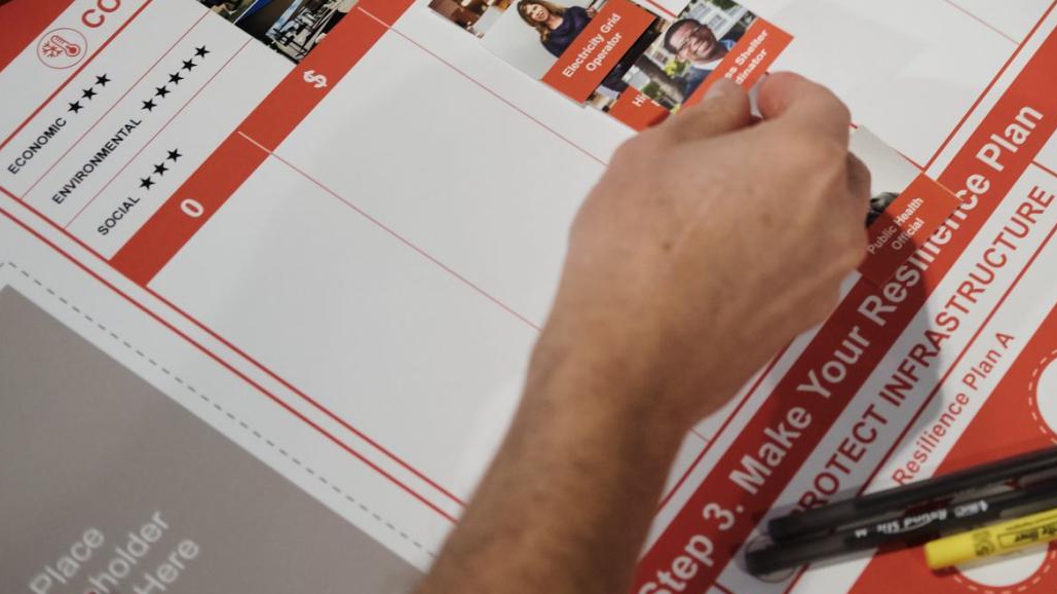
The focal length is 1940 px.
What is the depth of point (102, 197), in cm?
70.4
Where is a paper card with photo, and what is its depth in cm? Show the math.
Position in the image: (569, 32)
Opposite edges: (480, 16), (643, 44)
Span in pixels = sqrt((643 - 480)^2 + (44 - 16)^2) = 165 px
Actual span: about 6.2 cm
Depth = focal length * actual span / span in pixels = 1940 * 6.2 / 165 = 72.9 cm
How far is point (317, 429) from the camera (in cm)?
67.5
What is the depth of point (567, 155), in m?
0.713
